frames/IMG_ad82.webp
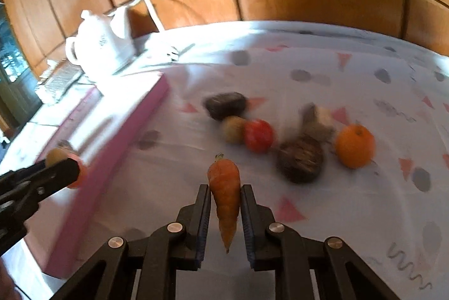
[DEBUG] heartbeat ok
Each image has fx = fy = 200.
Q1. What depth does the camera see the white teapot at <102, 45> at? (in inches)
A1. 13.7 in

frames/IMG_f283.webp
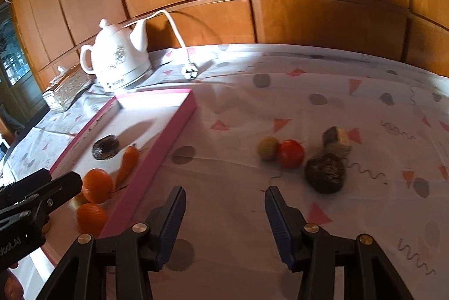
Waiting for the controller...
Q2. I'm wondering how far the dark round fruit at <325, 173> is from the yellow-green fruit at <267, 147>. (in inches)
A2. 2.6 in

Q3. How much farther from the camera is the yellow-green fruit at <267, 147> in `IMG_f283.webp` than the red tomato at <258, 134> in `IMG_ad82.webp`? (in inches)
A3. 1.3 in

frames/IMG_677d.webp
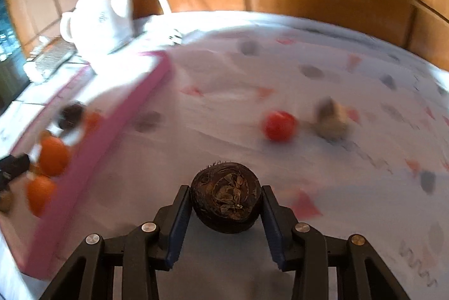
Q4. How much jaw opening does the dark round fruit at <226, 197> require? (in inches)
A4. 1.5 in

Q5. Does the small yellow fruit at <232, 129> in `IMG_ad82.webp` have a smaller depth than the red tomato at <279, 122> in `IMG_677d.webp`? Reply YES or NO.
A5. NO

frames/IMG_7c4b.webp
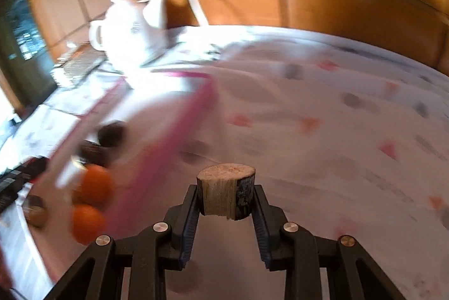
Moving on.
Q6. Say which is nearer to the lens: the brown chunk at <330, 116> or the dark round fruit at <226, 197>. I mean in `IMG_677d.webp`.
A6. The dark round fruit

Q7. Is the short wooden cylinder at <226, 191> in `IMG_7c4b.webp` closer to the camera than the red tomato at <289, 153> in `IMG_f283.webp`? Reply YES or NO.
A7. YES

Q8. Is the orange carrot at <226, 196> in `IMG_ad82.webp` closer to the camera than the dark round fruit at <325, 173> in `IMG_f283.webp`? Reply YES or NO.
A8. YES

